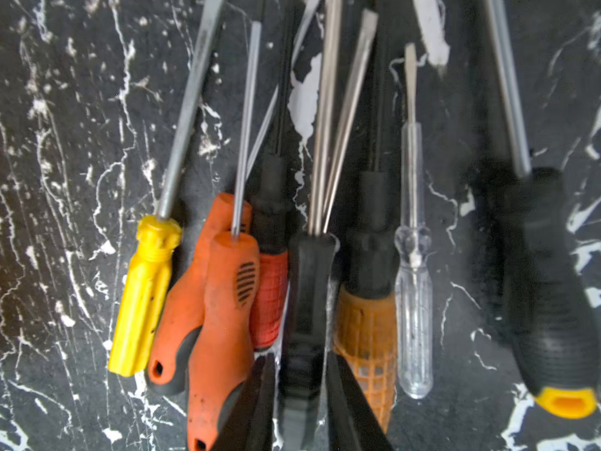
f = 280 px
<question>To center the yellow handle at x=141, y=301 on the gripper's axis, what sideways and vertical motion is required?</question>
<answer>6.5 centimetres to the left, then 0.8 centimetres up.</answer>
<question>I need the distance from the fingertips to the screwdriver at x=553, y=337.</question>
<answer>8.6 centimetres.</answer>
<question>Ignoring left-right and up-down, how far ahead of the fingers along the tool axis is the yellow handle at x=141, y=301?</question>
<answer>2.2 centimetres.</answer>
